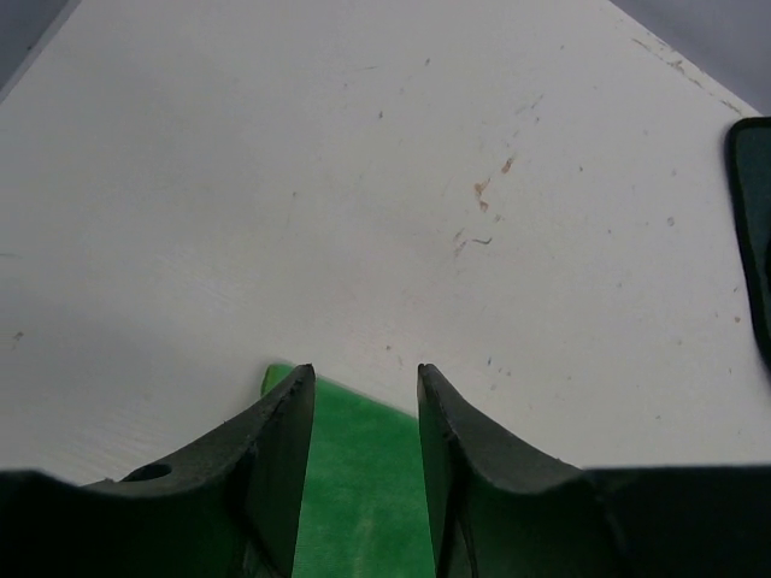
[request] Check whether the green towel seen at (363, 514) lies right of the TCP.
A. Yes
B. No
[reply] B. No
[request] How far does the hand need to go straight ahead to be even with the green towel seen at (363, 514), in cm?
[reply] 1.4 centimetres
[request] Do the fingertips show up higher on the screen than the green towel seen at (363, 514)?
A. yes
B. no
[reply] A. yes
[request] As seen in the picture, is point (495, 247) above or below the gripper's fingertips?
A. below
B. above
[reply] B. above
